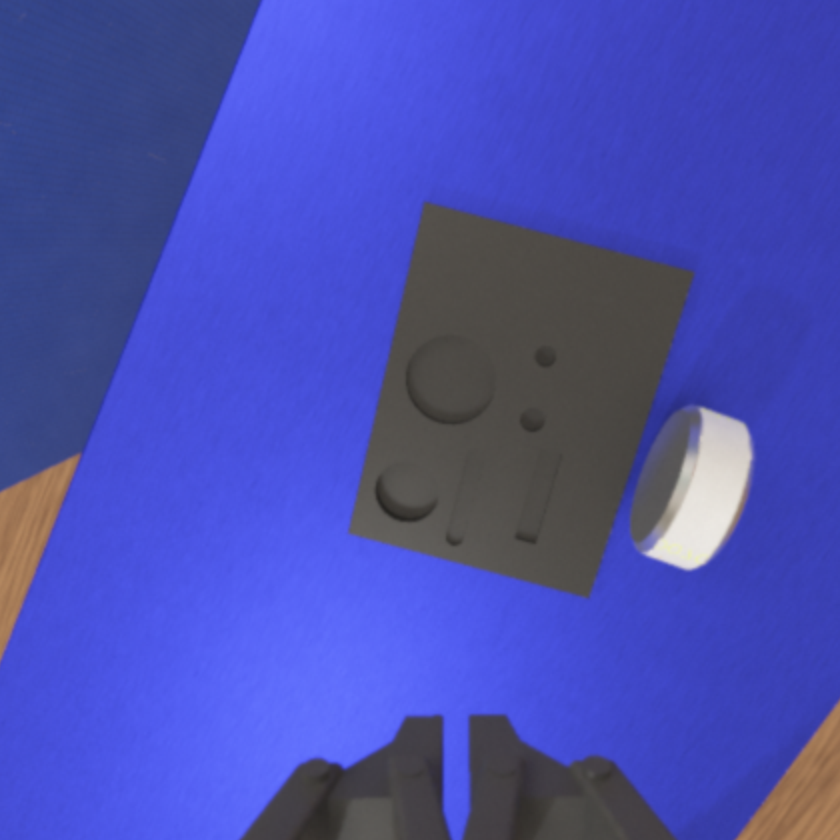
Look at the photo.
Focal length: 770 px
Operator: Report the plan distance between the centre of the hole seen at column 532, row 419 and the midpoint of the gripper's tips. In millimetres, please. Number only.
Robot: 22
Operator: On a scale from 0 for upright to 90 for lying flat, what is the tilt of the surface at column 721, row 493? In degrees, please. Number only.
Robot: 74
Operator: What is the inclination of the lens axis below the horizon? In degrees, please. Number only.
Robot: 75
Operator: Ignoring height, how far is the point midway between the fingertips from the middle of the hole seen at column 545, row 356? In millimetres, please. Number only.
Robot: 34
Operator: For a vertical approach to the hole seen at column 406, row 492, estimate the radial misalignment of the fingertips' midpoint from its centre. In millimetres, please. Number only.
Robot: 83
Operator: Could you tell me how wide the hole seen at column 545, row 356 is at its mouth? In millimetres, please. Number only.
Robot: 12
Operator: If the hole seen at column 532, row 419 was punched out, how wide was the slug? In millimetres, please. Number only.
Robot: 15
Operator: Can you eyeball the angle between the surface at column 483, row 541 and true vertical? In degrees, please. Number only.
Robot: 90
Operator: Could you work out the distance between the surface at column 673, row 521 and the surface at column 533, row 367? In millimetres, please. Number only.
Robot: 120
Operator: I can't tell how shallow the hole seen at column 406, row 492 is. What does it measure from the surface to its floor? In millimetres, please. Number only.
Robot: 9
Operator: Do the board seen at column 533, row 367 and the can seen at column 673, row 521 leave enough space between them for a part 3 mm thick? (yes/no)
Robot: Yes
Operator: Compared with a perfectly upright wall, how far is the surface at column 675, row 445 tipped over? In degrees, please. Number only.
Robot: 0
